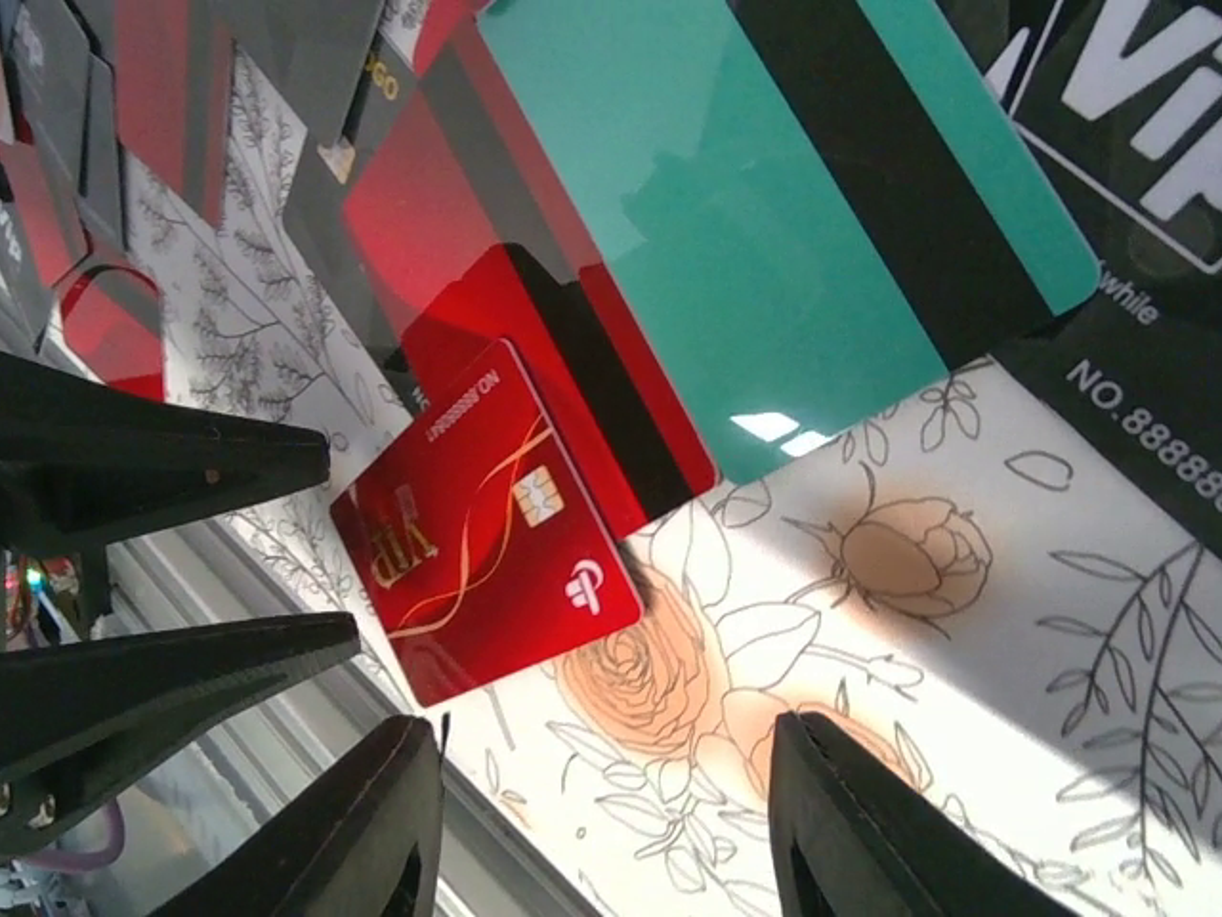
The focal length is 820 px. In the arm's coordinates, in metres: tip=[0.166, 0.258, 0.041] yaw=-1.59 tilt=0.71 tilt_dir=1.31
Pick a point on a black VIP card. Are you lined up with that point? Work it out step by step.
Black VIP card: pixel (1211, 119)
Spot straight below the gripper: (779, 639)
Offset right in the picture ≈ 0.043 m
Offset up in the picture ≈ 0.068 m
Picture right, in the arm's axes = (cos(yaw), sin(yaw)) = (cos(-1.59), sin(-1.59)) = (-0.019, -1.000)
Picture up, in the arm's axes = (-sin(yaw), cos(yaw)) = (1.000, -0.019)
Move = offset right × picture right + offset up × picture up = 0.043 × (-0.019, -1.000) + 0.068 × (1.000, -0.019) = (0.067, -0.044) m
New position = tip + move = (0.166, 0.258) + (0.067, -0.044) = (0.233, 0.214) m
Length of the move = √(0.067² + (-0.044)²) = 0.080 m
Lined up (within 0.02 m)? 0.080 ≥ 0.02, so no
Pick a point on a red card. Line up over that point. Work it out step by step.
Red card: pixel (485, 554)
Spot straight below the gripper: (779, 639)
Offset right in the picture ≈ -0.063 m
Offset up in the picture ≈ -0.002 m
Picture right, in the arm's axes = (cos(yaw), sin(yaw)) = (cos(-1.59), sin(-1.59)) = (-0.019, -1.000)
Picture up, in the arm's axes = (-sin(yaw), cos(yaw)) = (1.000, -0.019)
Move = offset right × picture right + offset up × picture up = -0.063 × (-0.019, -1.000) + (-0.002) × (1.000, -0.019) = (-0.001, 0.063) m
New position = tip + move = (0.166, 0.258) + (-0.001, 0.063) = (0.165, 0.321) m
Length of the move = √((-0.001)² + 0.063²) = 0.063 m
Lined up to begin with (within 0.02 m)? 0.063 ≥ 0.02, so no
